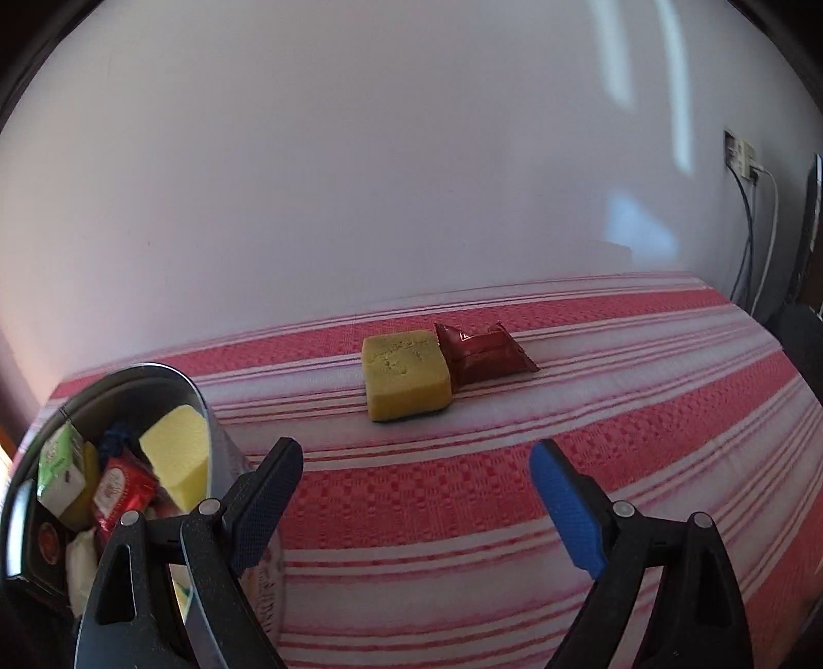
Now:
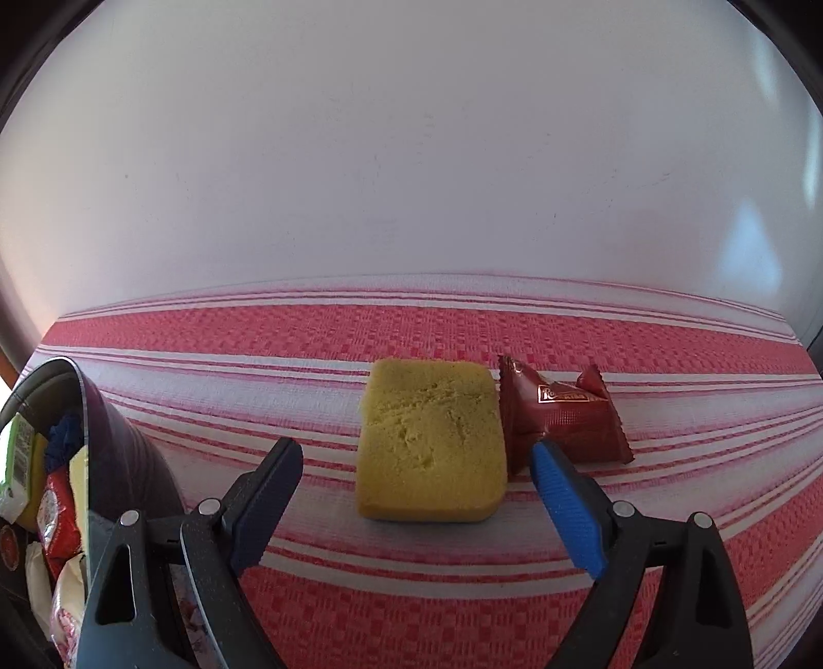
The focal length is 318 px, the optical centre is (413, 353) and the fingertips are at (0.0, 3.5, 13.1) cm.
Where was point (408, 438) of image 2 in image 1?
[391, 365]
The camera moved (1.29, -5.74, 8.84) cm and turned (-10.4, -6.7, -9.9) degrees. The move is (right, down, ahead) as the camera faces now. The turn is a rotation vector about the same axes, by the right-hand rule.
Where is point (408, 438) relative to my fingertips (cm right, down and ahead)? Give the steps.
Match in image 1: (391, 365)
Lens distortion: small
With the camera's turn undone = (391, 365) rotated by (10.4, 6.7, 9.9) degrees = (431, 306)
Disparity in y = 306 - 438 = -132 px
Pixels from centre = 306 - 353 = -47 px
Depth = (focal length * move down - pixels from centre * move ahead) / disparity = (318 * (-5.74) - (-47) * 8.84) / (-132) = (-1825.32 - (-415.48)) / (-132) = -1409.84 / (-132) = 10.7 cm
Right of the camera = (x - centre x) * depth / focal length = (408 - 413) * 10.7 / 318 = -0.2 cm
Down from the camera = (y - centre y) * depth / focal length = (438 - 353) * 10.7 / 318 = 2.9 cm
Offset = (right, down, depth) - fingertips = (-0.2, 2.9, 10.7) - (0.0, 3.5, 13.1) = (-0.2, -0.6, -2.4) cm
If I closed now, would that point be between the fingertips? maybe
